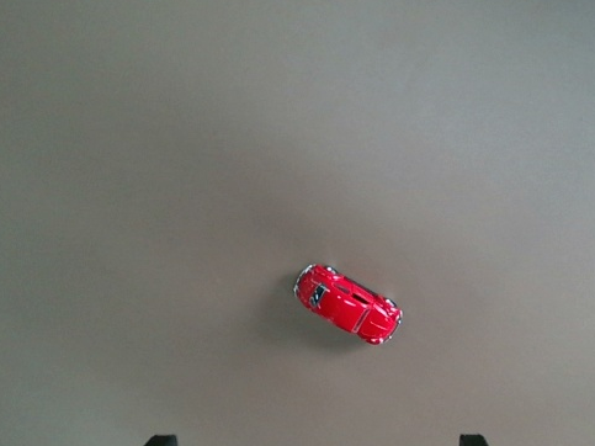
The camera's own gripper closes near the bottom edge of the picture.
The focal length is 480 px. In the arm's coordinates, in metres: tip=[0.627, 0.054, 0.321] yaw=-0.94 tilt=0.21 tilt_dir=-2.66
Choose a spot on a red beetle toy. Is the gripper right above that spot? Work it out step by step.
Red beetle toy: pixel (355, 308)
Spot straight below the gripper: (349, 229)
Error right in the image ≈ 0.006 m
Error up in the image ≈ -0.068 m
Image right, in the arm's axes = (cos(yaw), sin(yaw)) = (cos(-0.94), sin(-0.94)) = (0.590, -0.808)
Image up, in the arm's axes = (-sin(yaw), cos(yaw)) = (0.808, 0.590)
Move = error right · image right + error up · image up = 0.006 · (0.590, -0.808) + (-0.068) · (0.808, 0.590) = (-0.051, -0.045) m
Goal = tip + move = (0.627, 0.054) + (-0.051, -0.045) = (0.576, 0.009) m
Distance to move = √((-0.051)² + (-0.045)²) = 0.068 m
Lined up (within 0.02 m)? 0.068 ≥ 0.02, so no
